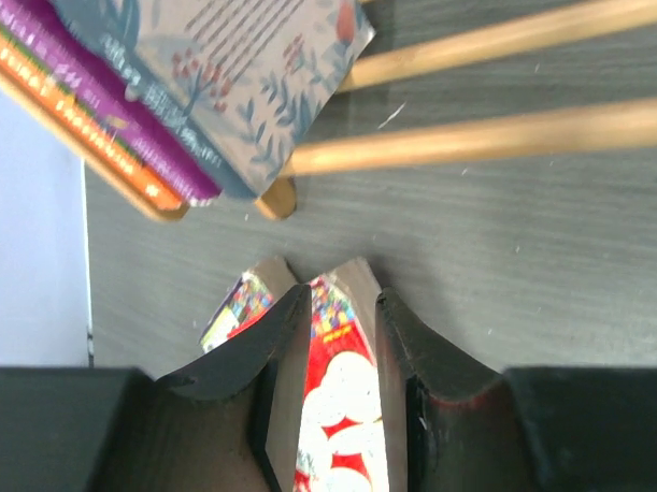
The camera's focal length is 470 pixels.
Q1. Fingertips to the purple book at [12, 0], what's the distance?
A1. 160 millimeters

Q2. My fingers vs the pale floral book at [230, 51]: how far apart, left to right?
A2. 47 millimeters left

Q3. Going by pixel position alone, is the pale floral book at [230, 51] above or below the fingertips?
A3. above

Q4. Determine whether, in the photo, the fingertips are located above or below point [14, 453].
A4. above

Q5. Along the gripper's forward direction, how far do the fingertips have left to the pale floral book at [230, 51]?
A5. 106 millimeters

